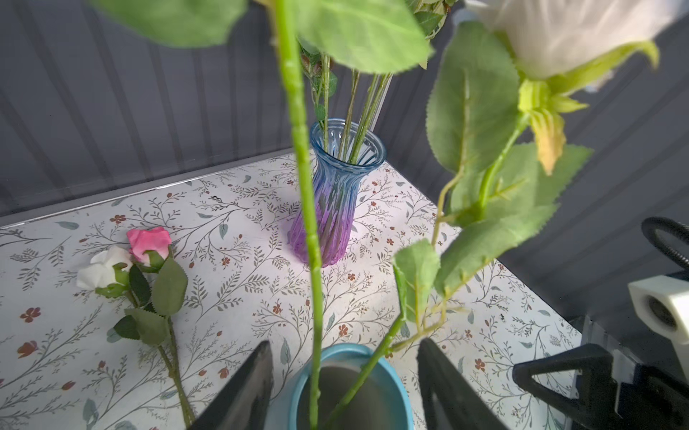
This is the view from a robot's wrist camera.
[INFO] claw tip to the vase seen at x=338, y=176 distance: 9 inches.
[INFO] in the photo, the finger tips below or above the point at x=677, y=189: Below.
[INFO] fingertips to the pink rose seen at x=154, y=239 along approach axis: 9 inches.
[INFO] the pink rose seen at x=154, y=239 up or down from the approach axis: Go down.
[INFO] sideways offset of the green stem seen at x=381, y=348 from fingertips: Right: 1 inch.
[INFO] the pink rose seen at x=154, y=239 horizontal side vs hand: Left.
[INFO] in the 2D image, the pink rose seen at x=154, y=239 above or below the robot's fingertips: Above.
